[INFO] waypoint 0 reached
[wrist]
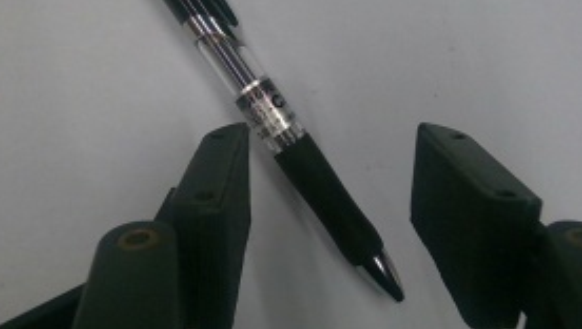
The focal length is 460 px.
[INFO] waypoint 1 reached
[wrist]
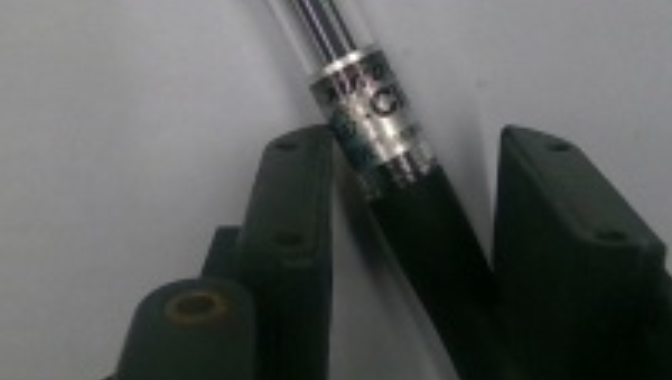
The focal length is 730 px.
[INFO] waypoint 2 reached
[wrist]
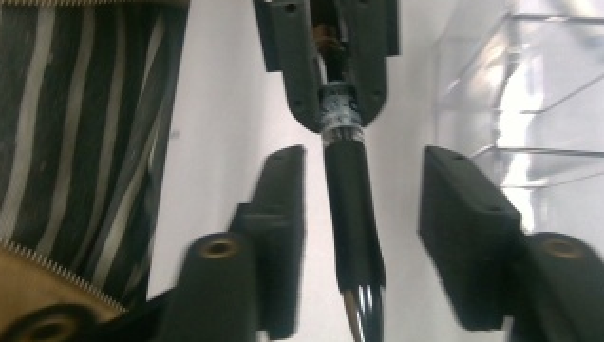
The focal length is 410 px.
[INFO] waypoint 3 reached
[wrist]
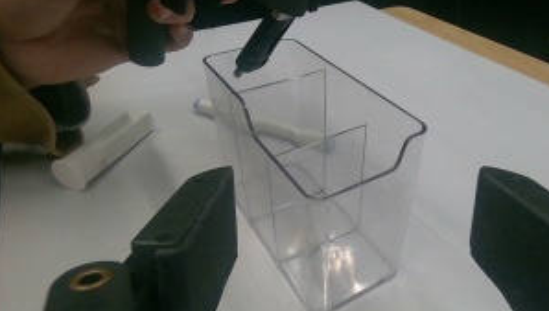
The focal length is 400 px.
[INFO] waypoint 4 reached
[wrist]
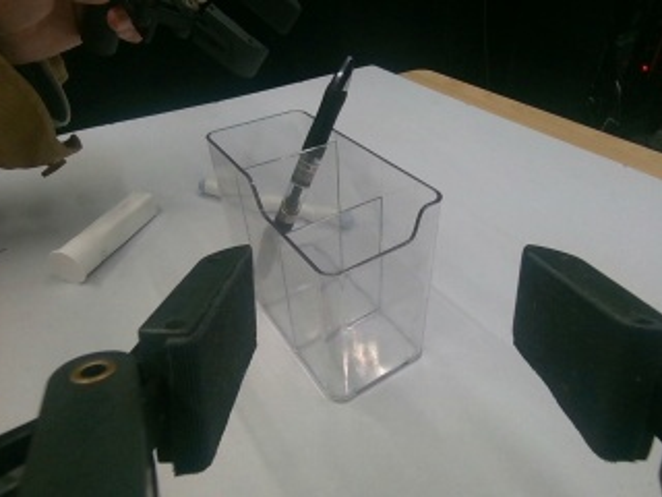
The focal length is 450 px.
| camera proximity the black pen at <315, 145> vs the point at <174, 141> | the black pen at <315, 145> |
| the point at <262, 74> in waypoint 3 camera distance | 26 cm |
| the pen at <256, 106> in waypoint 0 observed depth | 12 cm |
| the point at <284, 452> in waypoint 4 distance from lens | 21 cm |
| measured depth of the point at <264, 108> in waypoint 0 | 12 cm |
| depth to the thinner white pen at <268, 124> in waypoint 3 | 24 cm |
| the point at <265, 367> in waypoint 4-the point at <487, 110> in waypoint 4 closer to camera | the point at <265, 367> in waypoint 4 |
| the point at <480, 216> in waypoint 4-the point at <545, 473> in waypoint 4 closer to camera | the point at <545, 473> in waypoint 4 |
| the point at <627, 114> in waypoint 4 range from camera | 193 cm |
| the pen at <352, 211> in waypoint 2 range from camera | 9 cm |
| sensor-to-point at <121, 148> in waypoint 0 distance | 12 cm |
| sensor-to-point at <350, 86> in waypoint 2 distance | 10 cm |
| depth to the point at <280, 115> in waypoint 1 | 11 cm |
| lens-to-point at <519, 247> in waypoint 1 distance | 8 cm |
